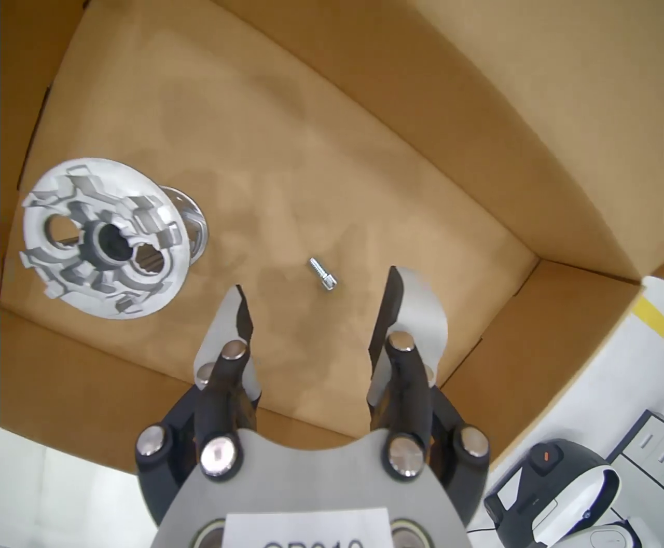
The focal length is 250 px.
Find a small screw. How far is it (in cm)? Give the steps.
Pixel: (323, 276)
Endpoints: (308, 261), (334, 287)
Span in pixels = sqrt((334 - 308)^2 + (287 - 261)^2) = 37 px
Real span ≈ 2.2 cm
Distance = focal length * real span / span in pixels = 250 * 2.2 / 37 = 14.9 cm
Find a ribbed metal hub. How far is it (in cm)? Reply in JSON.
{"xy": [105, 250], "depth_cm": 8.3}
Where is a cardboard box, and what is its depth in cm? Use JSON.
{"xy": [414, 154], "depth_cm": 13.7}
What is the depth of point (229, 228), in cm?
13.9
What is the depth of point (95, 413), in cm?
12.3
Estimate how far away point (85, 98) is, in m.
0.109
